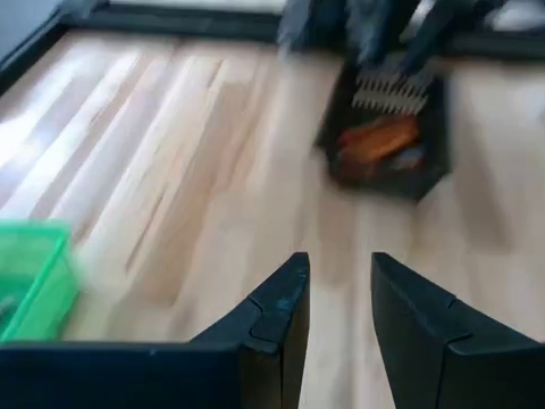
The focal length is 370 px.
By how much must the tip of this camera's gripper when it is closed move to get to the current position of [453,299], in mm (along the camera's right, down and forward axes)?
(15, -1, -37)

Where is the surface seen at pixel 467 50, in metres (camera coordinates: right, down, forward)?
(0.258, -0.204, 0.462)

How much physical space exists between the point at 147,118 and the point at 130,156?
0.192 feet

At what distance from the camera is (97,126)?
41.1 cm

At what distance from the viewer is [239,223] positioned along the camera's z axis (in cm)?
32.1

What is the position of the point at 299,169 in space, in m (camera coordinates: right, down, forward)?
(0.027, -0.034, 0.358)

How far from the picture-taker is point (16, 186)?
0.36 meters

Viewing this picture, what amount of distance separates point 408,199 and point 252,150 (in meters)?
0.16

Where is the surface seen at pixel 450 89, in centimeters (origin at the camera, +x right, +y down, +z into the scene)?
(17.4, -11.3, 34.4)

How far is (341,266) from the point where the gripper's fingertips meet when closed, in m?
0.19

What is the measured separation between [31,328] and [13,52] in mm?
389

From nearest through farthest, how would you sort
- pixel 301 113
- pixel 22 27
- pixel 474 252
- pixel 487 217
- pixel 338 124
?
1. pixel 474 252
2. pixel 487 217
3. pixel 338 124
4. pixel 301 113
5. pixel 22 27

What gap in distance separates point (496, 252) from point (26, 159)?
443 mm

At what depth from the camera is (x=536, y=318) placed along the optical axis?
25.1 cm

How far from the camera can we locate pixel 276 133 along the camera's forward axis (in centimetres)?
39.2

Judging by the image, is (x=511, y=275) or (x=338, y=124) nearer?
(x=511, y=275)

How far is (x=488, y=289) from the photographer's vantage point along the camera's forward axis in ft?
0.88

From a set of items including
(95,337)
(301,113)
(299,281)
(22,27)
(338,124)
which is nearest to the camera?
(299,281)

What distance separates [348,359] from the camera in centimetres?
24.3

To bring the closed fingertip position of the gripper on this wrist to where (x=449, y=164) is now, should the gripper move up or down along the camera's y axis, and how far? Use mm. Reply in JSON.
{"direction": "up", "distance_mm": 52}

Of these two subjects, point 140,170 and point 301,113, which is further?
point 301,113

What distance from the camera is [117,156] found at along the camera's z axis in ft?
1.25

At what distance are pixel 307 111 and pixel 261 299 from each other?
0.36 metres

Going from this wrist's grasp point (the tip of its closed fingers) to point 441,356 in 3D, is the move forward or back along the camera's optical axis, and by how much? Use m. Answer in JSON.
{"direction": "back", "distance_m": 0.049}

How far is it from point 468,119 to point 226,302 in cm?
32.8

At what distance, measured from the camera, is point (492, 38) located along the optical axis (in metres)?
0.47

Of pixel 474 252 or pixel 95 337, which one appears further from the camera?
pixel 474 252
